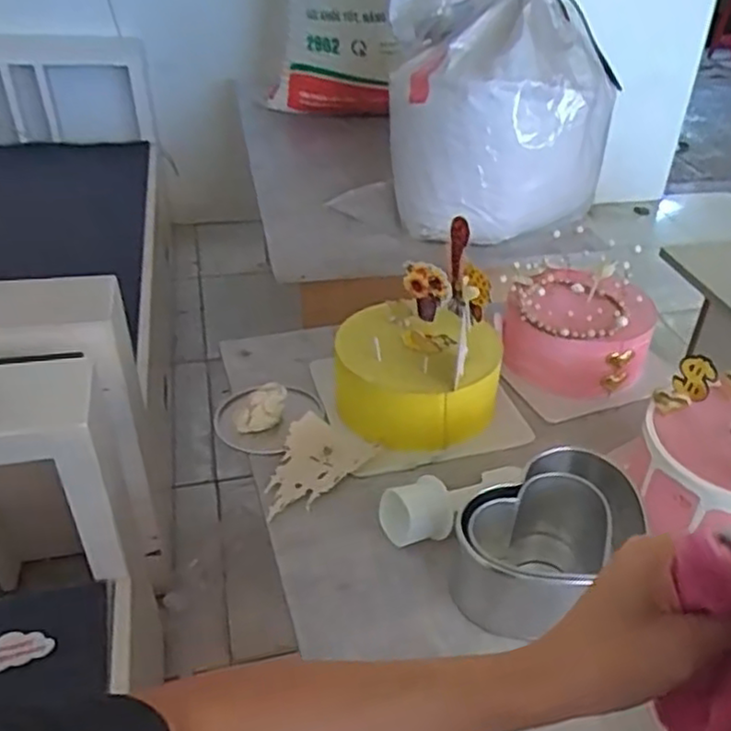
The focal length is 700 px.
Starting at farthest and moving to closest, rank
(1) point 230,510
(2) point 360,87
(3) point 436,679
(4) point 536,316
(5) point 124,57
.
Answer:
(5) point 124,57
(2) point 360,87
(1) point 230,510
(4) point 536,316
(3) point 436,679

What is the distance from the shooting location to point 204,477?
4.564 ft

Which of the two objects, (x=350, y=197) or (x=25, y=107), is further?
(x=25, y=107)

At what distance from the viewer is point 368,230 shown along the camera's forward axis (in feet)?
3.999

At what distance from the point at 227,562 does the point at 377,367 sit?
74.0cm

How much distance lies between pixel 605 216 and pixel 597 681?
2.366 meters

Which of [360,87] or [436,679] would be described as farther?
[360,87]

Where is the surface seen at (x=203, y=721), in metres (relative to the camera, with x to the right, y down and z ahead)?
(-0.079, 0.175, 0.344)

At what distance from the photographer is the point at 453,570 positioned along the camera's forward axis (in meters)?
0.585

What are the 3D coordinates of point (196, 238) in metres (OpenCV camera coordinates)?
(-0.528, -0.396, 2.326)

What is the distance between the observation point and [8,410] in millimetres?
727

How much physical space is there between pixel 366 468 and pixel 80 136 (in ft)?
5.220

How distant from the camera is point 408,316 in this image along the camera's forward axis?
77.7 cm

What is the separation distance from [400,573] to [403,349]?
0.247 m

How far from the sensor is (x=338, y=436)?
2.422 feet

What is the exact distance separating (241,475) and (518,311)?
766mm

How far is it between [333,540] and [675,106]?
236.3 centimetres

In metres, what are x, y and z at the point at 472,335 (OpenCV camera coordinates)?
(0.119, -0.032, 0.766)

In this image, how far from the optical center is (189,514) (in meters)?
1.364

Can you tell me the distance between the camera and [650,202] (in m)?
2.496

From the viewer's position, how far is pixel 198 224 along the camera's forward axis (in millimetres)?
2278

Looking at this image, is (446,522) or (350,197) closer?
(446,522)

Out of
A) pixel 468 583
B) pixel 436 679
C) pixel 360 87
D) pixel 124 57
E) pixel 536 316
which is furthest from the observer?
pixel 124 57
